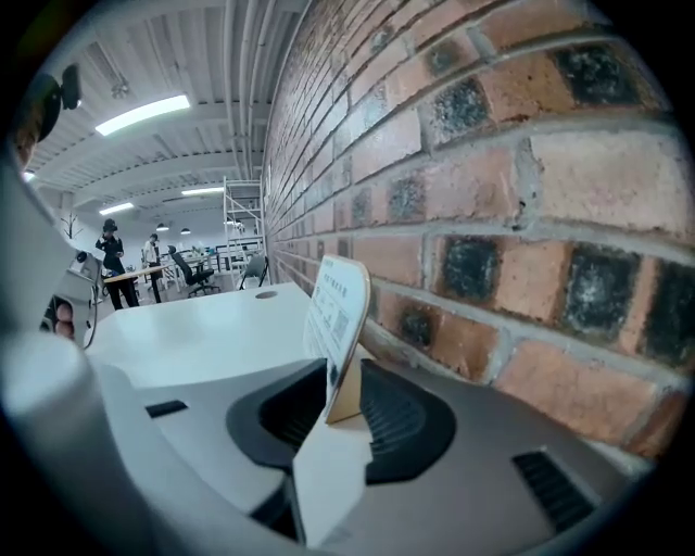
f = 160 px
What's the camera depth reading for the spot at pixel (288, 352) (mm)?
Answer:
196 millimetres or so.
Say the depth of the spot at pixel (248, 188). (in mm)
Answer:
I'd estimate 2448 millimetres.
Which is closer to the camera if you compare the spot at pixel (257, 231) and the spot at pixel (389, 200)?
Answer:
The spot at pixel (389, 200) is the nearer one.
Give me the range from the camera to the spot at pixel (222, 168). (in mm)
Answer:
The depth is 2605 millimetres.
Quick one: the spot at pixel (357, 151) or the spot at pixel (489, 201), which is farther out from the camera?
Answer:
That's the spot at pixel (357, 151).
